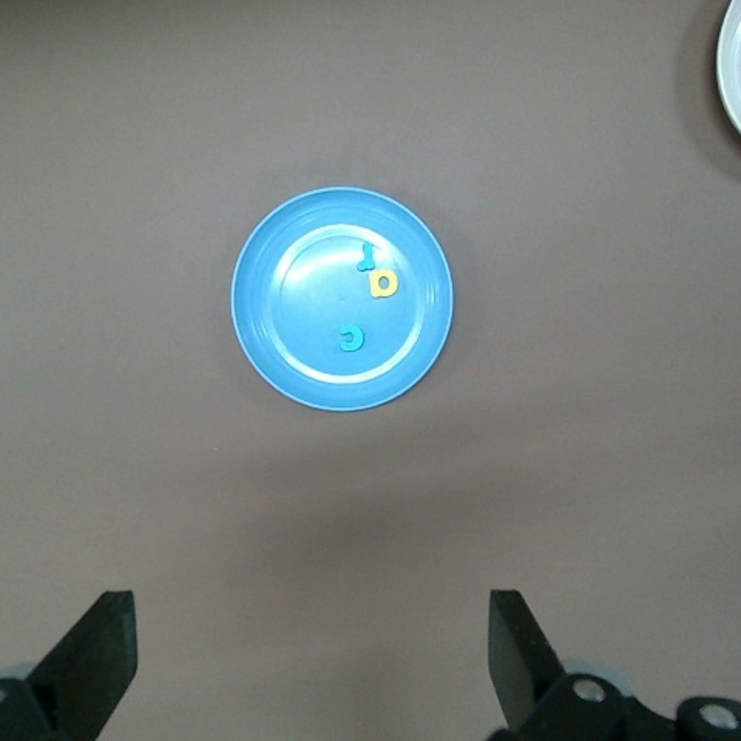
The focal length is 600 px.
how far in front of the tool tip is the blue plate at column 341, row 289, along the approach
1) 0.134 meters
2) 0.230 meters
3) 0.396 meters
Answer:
3
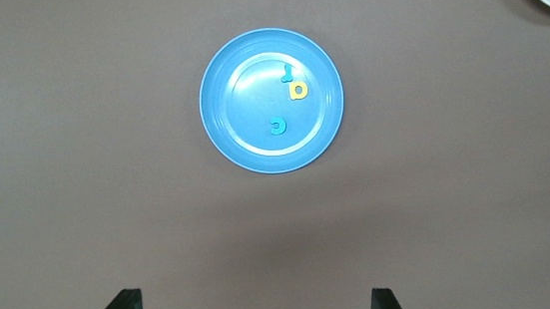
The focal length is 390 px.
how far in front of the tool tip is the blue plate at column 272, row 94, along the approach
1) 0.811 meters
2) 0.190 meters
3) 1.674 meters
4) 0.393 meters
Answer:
4
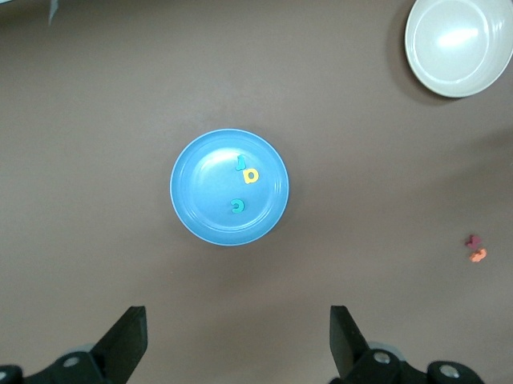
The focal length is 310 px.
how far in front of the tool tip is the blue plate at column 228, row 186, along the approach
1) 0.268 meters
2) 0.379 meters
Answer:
2
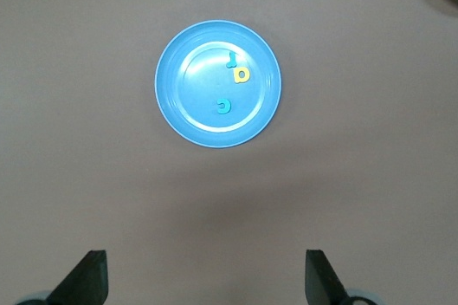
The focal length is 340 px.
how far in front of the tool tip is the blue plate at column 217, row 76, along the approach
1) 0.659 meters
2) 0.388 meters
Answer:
2
